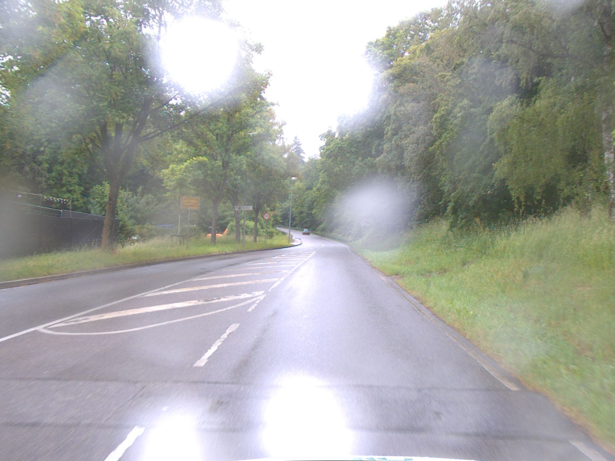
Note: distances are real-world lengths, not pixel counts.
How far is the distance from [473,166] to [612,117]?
7310 millimetres

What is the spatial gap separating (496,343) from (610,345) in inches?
66.2

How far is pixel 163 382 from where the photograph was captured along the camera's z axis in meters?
6.09

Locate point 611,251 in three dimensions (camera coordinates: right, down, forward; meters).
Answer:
(6.38, 0.41, 12.79)

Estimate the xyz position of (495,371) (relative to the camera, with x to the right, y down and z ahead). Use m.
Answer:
(2.09, 1.50, 6.83)

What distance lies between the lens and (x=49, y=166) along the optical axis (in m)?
76.1

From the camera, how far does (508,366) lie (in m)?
7.01

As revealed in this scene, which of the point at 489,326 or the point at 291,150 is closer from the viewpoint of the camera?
the point at 489,326

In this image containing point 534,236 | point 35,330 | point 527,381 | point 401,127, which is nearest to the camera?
point 527,381

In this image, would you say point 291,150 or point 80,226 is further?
point 291,150

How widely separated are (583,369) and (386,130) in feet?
161

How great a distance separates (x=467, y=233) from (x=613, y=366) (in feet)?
69.1

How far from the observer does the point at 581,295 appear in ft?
37.7

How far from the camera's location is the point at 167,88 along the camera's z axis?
21966 mm

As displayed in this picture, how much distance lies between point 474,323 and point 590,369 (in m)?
2.89

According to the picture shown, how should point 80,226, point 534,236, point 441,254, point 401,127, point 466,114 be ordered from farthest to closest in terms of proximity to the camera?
point 401,127 > point 80,226 > point 441,254 > point 466,114 > point 534,236

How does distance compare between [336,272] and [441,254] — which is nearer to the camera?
[336,272]

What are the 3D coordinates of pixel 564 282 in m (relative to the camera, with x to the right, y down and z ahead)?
(5.38, 1.04, 12.79)

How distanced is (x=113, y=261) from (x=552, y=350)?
17.1m

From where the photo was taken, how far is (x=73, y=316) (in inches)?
406

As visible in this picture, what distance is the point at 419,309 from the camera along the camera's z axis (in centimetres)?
1223

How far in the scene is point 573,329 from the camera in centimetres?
950

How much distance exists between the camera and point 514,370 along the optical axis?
6.88 m
